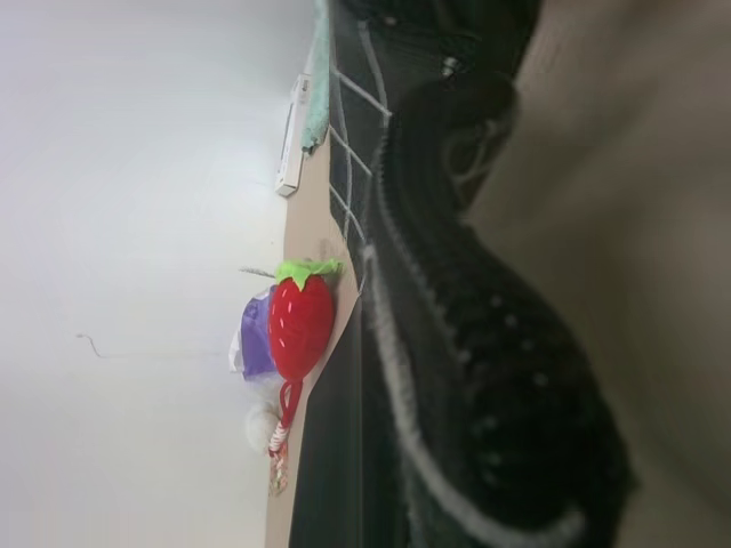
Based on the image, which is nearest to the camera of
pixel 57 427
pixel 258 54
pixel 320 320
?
pixel 320 320

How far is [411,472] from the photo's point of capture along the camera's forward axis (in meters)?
0.066

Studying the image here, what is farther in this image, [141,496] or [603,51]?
[141,496]

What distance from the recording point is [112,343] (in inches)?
23.20

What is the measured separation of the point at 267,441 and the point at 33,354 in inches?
12.38

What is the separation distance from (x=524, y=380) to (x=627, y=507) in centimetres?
8.0

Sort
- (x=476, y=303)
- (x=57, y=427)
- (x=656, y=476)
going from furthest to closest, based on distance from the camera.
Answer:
(x=57, y=427)
(x=656, y=476)
(x=476, y=303)

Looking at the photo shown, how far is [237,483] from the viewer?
1.869 feet

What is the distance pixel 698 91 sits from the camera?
11.3 centimetres

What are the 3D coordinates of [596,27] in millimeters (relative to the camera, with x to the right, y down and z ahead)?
(78, -84, 149)

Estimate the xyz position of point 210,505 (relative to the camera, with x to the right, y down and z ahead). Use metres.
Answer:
(-0.193, 0.287, 0.549)

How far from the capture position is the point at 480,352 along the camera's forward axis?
0.065 meters

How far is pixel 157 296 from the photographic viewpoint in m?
0.636

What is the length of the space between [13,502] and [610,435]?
2.107ft

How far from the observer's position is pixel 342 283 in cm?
39.4

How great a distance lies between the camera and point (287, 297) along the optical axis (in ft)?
1.263

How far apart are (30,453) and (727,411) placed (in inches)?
25.52

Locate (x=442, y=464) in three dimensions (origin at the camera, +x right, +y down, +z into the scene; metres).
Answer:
(0.011, 0.027, 0.063)

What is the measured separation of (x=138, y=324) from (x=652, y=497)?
631 mm

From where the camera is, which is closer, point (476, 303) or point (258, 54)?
point (476, 303)

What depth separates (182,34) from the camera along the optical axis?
0.845 metres
